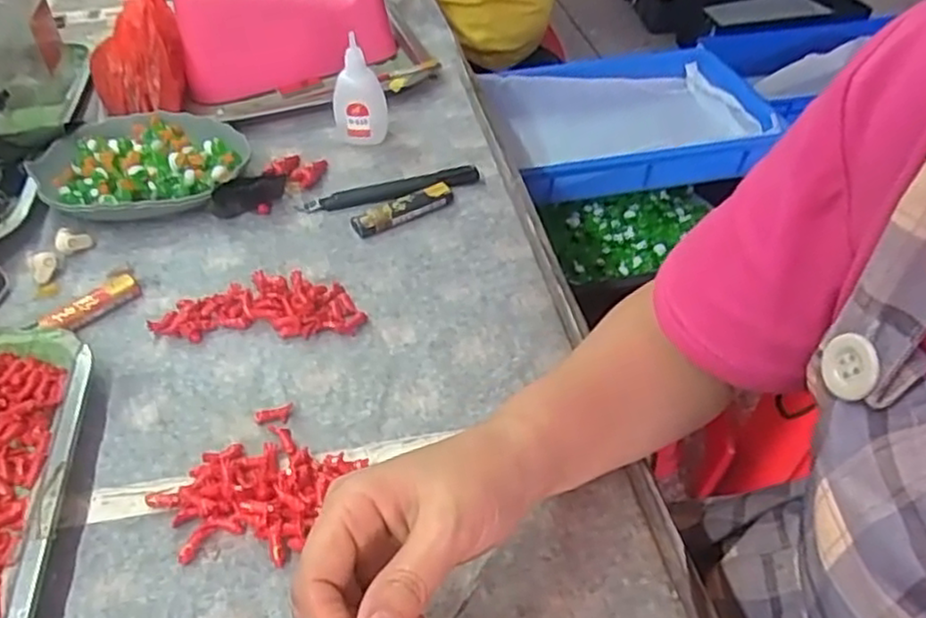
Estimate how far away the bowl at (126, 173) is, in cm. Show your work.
Edge pixels: (32, 178), (251, 153)
Real size ≈ 17.8 cm
Size in the image = √((251 − 32)² + (178 − 153)²) = 220 px
Focal length ≈ 710 px
Depth = focal length × real size ÷ size in the image = 710 × 17.8 ÷ 220 = 57.4 cm
